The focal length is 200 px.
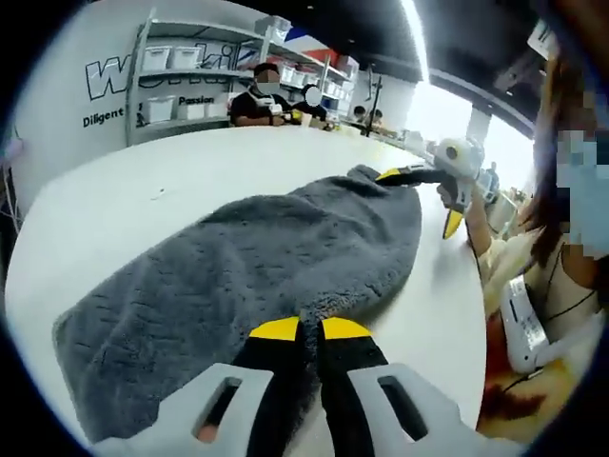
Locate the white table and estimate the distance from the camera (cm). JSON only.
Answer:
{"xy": [171, 181], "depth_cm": 35.2}

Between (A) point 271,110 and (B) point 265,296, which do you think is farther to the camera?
(A) point 271,110

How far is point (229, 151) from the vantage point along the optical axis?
566 mm

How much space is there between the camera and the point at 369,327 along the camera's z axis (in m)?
0.180

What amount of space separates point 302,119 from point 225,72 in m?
1.224

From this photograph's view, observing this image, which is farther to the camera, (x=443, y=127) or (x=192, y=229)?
(x=443, y=127)

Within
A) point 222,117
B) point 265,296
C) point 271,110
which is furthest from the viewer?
point 222,117

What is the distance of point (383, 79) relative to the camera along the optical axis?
15.014 feet

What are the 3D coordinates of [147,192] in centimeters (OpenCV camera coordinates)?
(-31.7, -7.0, 29.9)

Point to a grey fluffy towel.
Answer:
(266, 257)

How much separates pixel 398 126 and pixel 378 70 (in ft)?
6.198

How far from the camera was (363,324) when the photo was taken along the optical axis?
18.2 centimetres

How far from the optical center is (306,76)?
270.8cm

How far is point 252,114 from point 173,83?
5.127 ft

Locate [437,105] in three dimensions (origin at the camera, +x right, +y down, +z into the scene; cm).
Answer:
(367.0, -348.7, 404.3)

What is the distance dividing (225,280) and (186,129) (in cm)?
274.4

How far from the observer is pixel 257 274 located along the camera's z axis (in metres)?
0.180

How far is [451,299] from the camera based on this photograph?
0.223 m

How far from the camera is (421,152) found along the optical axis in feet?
9.607
